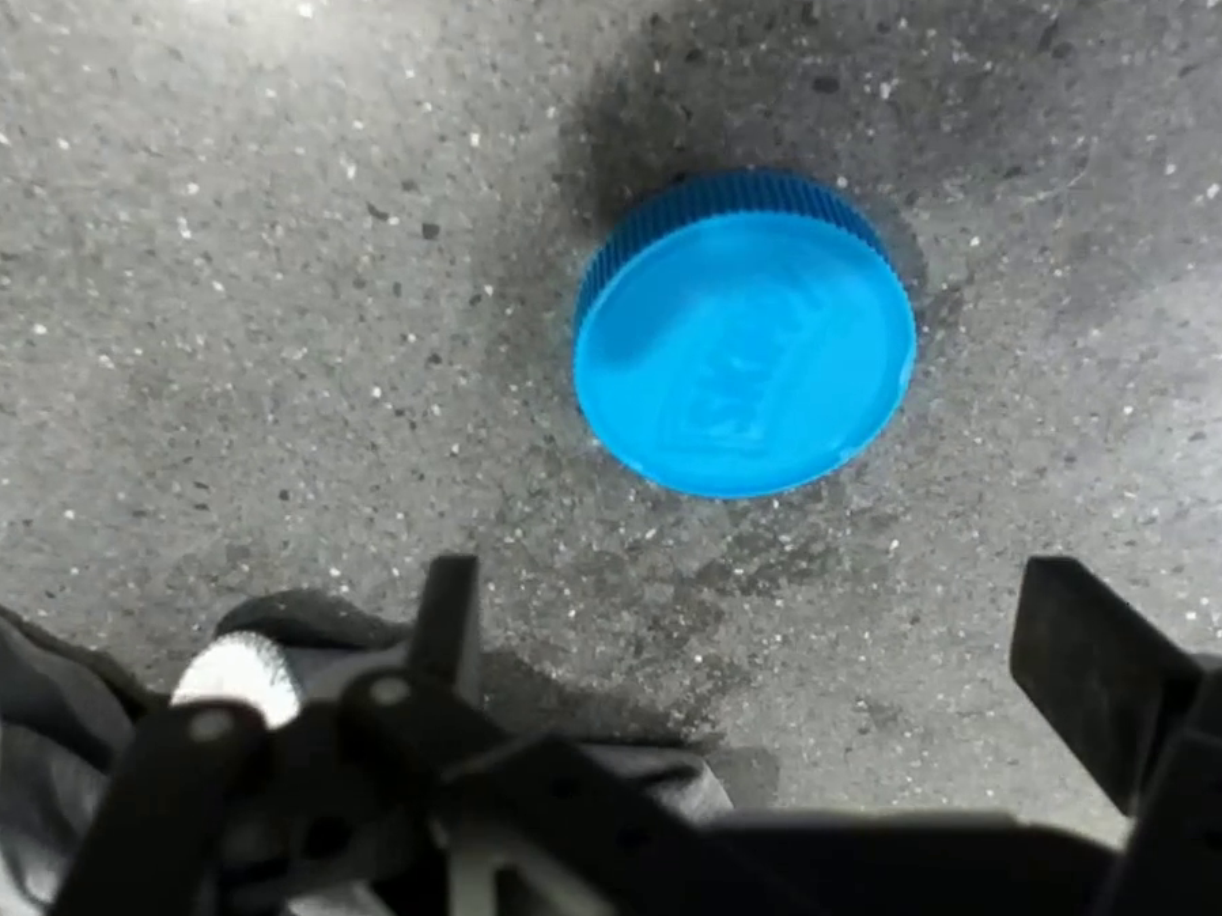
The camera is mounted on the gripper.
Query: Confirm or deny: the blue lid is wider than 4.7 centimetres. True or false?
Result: true
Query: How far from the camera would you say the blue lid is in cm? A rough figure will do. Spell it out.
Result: twenty-one centimetres
